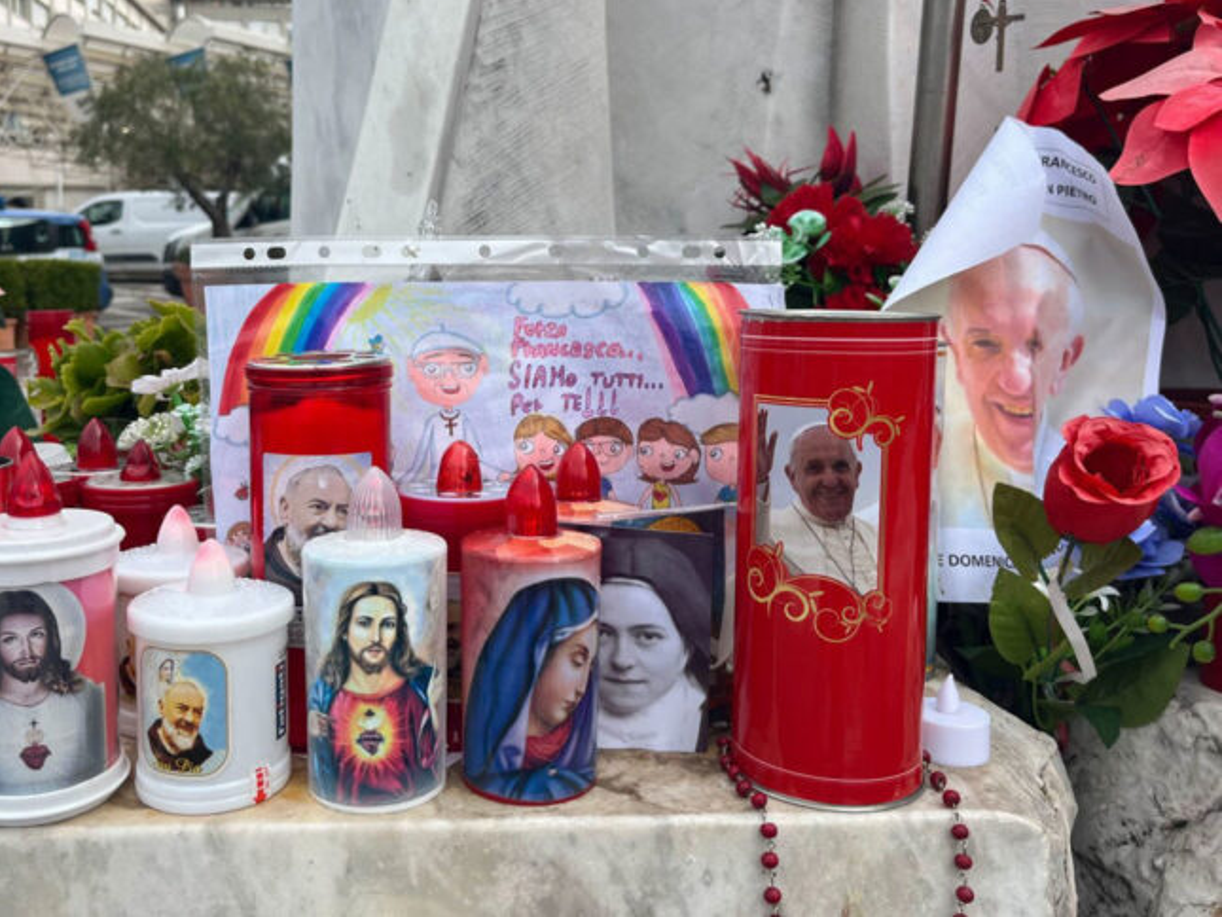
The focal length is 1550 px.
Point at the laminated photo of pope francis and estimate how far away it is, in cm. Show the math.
Location: (1024, 328)
Opposite edges: (970, 597), (1065, 139)
Size in the image = sqrt((1065 - 970)^2 + (597 - 139)^2) = 468 px
Physical size ≈ 28.3 cm
Depth = focal length * physical size / size in the image = 1550 * 28.3 / 468 = 93.7 cm
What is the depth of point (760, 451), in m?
0.741
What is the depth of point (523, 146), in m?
1.124
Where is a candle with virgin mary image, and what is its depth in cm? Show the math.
Location: (531, 652)
Opposite edges: (527, 804), (531, 467)
Size in the image = sqrt((531 - 527)^2 + (804 - 467)^2) = 337 px
Physical size ≈ 15.9 cm
Depth = focal length * physical size / size in the image = 1550 * 15.9 / 337 = 73.1 cm
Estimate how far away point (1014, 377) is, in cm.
93.9
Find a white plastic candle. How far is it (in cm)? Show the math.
Location: (211, 688)
Opposite edges: (207, 813), (215, 542)
Size in the image = sqrt((215 - 207)^2 + (813 - 542)^2) = 271 px
Physical size ≈ 12.7 cm
Depth = focal length * physical size / size in the image = 1550 * 12.7 / 271 = 72.6 cm
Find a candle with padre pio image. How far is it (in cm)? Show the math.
Location: (309, 465)
Opposite edges: (290, 741), (328, 351)
Size in the image = sqrt((328 - 290)^2 + (741 - 351)^2) = 392 px
Physical size ≈ 19.6 cm
Depth = focal length * physical size / size in the image = 1550 * 19.6 / 392 = 77.5 cm
